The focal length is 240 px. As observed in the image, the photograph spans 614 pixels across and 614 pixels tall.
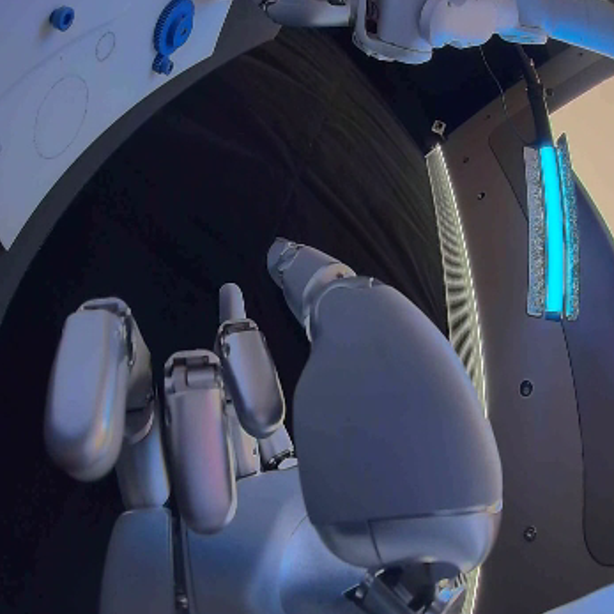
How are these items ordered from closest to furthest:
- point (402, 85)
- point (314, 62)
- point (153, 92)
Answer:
point (153, 92), point (314, 62), point (402, 85)

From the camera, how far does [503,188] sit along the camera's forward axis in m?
1.612

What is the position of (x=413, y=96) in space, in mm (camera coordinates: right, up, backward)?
(1320, 2119, -2422)

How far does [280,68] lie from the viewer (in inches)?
45.76

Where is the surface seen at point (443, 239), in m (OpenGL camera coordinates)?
(1.169, 0.477, -1.855)

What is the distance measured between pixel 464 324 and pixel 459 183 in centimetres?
142.0

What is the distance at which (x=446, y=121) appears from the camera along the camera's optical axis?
8.112 ft

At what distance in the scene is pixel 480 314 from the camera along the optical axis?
147.7cm

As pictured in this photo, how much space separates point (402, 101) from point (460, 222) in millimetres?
1552

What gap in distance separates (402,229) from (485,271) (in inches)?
30.96

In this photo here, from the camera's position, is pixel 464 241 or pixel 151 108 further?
pixel 464 241

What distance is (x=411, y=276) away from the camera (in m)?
1.349

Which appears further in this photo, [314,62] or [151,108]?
[314,62]

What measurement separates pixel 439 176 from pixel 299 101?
198.5 centimetres

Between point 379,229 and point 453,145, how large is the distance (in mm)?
2214

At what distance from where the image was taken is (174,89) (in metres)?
0.299

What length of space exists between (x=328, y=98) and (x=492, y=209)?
1.534 metres

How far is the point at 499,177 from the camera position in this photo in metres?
1.672

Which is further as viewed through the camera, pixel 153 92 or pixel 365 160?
pixel 365 160

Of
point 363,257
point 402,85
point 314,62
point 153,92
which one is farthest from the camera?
point 402,85

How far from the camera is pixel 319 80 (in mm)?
1412

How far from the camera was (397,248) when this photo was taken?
4.360 feet

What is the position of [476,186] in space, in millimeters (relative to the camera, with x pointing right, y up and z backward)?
(1645, 961, -1904)
